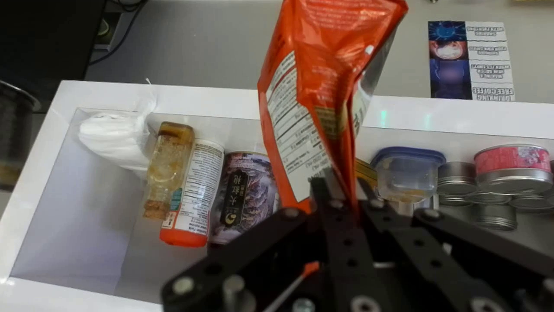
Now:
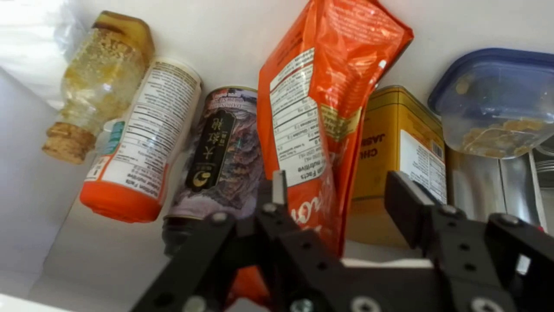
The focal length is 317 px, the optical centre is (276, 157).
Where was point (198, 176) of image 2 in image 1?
[228, 216]
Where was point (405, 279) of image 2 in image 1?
on the gripper
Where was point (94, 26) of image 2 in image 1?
[160, 133]
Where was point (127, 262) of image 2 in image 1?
[177, 265]
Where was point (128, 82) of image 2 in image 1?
[183, 167]
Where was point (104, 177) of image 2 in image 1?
[175, 227]
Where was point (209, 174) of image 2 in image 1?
[235, 215]
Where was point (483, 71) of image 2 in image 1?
[395, 159]
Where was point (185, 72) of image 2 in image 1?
[214, 148]
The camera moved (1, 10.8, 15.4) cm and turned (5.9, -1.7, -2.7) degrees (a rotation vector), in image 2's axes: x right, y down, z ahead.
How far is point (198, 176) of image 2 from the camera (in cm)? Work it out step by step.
In image 1: (228, 216)
Lens distortion: small
Without the rotation = (228, 216) rotated by (-5.9, 1.7, 2.7) degrees = (233, 248)
Parallax in y = 248 − 176 = 72 px
Pixels from centre = 248 − 157 = 91 px
Depth = (focal length × move down − pixels from centre × move ahead) ÷ parallax = (317 × 10.8 − 91 × 15.4) ÷ 72 = (3423.6 − 1401.4) ÷ 72 = 2022.2 ÷ 72 = 28.1 cm
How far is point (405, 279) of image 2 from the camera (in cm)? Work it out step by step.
In image 1: it moves with the camera, so can't triangulate
Depth ≈ 9.1 cm
